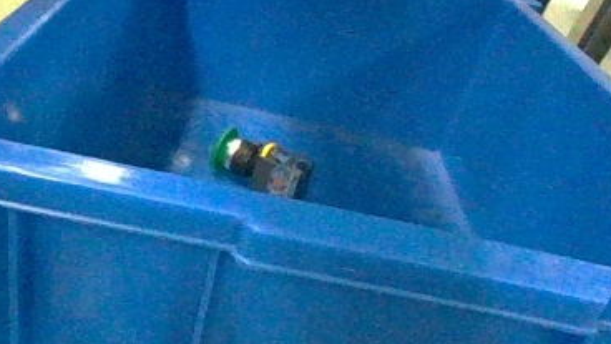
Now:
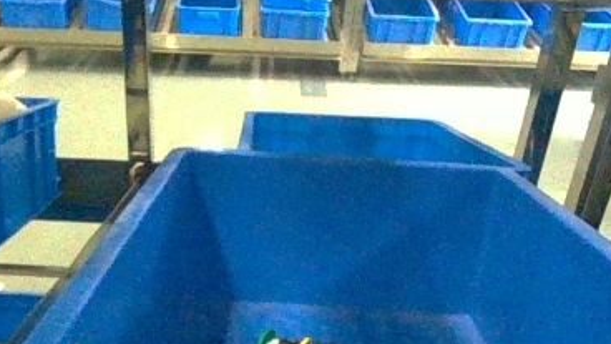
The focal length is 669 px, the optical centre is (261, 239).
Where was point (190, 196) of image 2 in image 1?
out of view
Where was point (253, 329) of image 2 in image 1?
[214, 128]
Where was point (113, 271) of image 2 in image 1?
[65, 14]
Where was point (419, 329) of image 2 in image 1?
[386, 157]
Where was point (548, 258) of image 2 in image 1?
[544, 96]
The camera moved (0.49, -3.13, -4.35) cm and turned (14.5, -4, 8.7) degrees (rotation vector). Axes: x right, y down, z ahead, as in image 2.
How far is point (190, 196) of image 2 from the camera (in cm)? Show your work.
Same point in image 1: out of view, so can't triangulate
Estimated depth ≈ 68.8 cm
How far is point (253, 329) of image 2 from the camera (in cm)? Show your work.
Same point in image 1: (214, 128)
Lens distortion: small
Corrected for the turn = (214, 128) rotated by (-14.5, 4, -8.7) degrees = (258, 303)
Shift in y = 303 − 329 = -26 px
Pixels from centre = 303 − 239 = 64 px
Depth = (focal length × move down − pixels from centre × move ahead) / shift = (669 × (-3.13) − 64 × (-4.35)) / (-26) = (-2093.97 − (-278.4)) / (-26) = -1815.57 / (-26) = 69.8 cm
